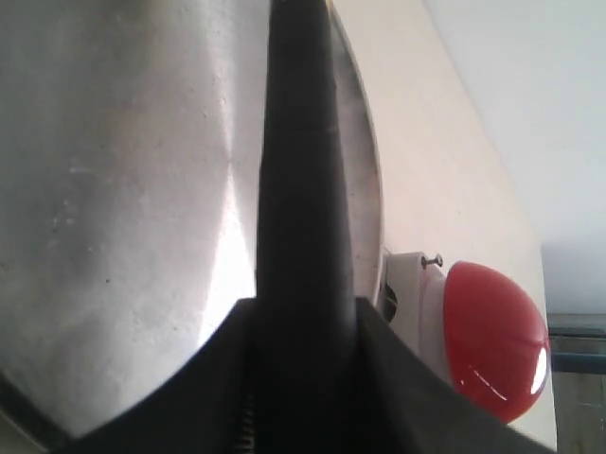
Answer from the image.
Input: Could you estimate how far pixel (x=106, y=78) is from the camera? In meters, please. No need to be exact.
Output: 0.12 m
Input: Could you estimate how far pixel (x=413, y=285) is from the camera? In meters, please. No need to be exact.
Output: 0.26 m
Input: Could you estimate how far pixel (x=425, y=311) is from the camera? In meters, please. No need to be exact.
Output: 0.25 m
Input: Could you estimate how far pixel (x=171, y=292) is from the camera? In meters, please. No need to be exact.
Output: 0.14 m
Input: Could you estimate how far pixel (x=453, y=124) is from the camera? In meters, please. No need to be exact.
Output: 0.46 m
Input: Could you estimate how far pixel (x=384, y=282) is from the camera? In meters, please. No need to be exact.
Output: 0.27 m
